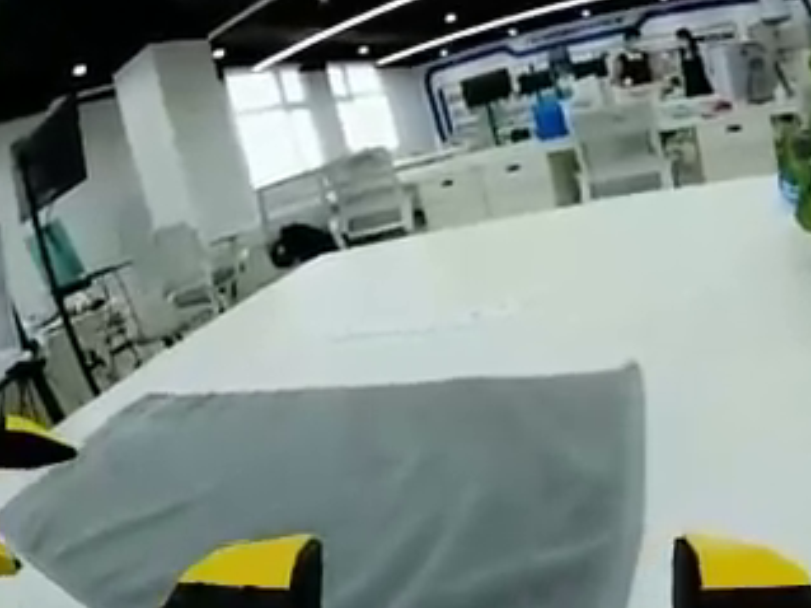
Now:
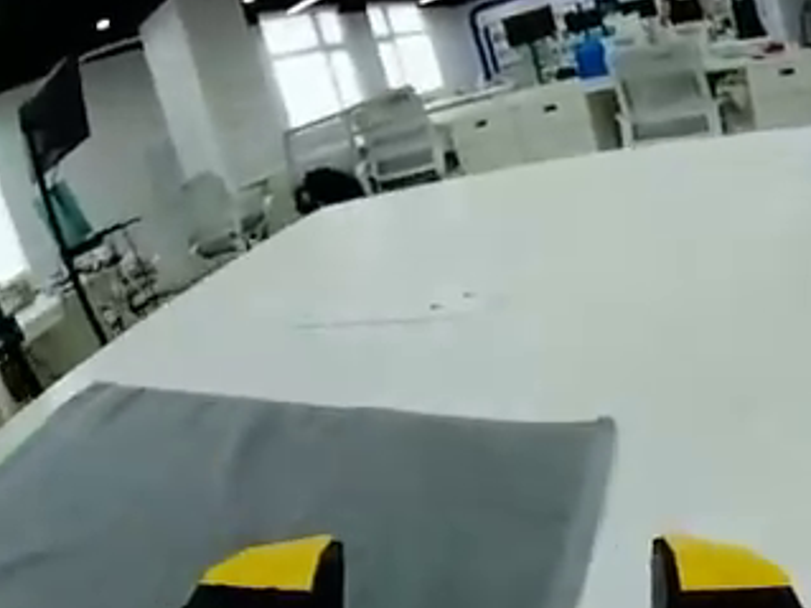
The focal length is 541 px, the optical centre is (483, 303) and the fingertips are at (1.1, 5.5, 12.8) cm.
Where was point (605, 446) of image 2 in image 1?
[637, 382]
